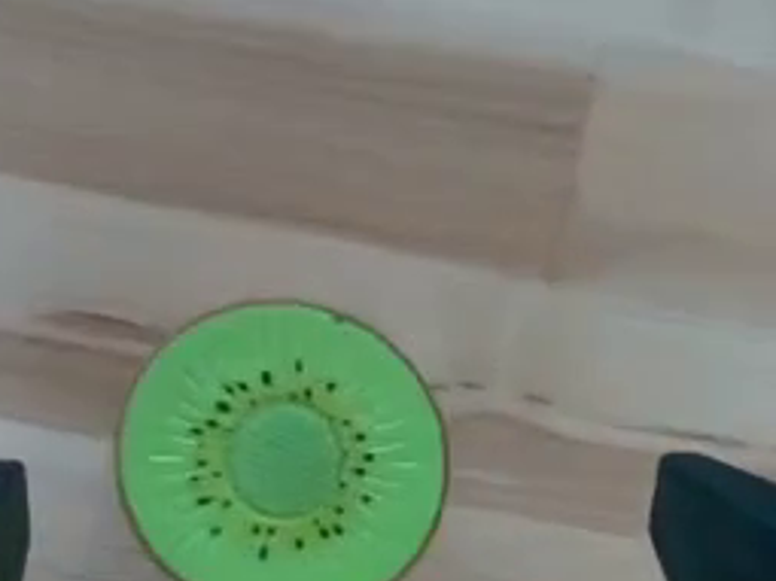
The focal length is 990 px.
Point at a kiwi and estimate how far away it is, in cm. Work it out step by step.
Location: (284, 457)
Edge pixels: (120, 460), (445, 460)
Size in pixels = 445 - 120 = 325 px
Real size ~ 4.9 cm
Distance = focal length * real size / size in pixels = 990 * 4.9 / 325 = 14.9 cm
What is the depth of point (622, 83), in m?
0.171
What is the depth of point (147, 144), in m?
0.172
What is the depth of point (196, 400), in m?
0.145
